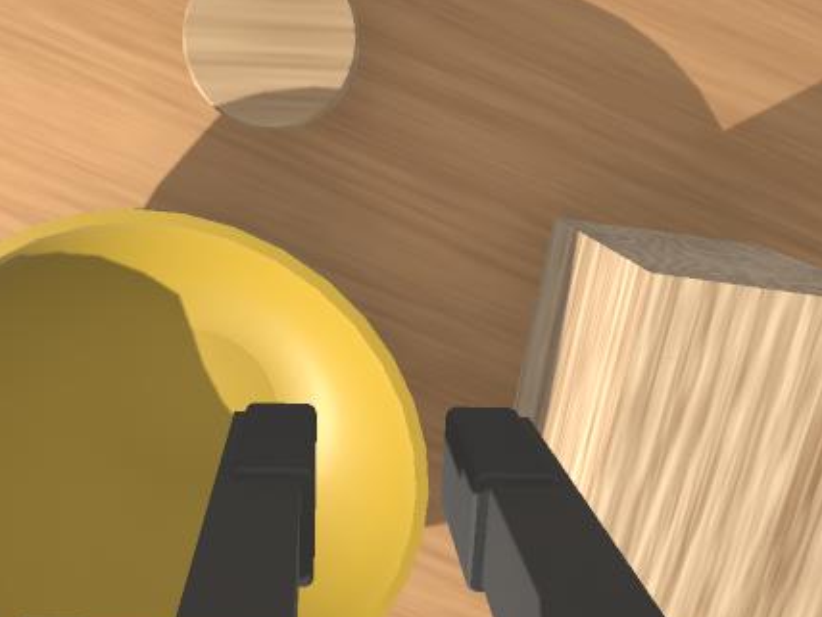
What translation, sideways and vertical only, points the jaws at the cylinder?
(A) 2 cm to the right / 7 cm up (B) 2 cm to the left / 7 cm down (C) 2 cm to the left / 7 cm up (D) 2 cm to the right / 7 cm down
(C) 2 cm to the left / 7 cm up
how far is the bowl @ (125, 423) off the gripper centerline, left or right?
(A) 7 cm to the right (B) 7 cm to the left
(B) 7 cm to the left
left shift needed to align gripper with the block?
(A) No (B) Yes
(A) No
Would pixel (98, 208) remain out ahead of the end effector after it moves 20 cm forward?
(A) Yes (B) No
(B) No
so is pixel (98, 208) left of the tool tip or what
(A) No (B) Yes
(B) Yes
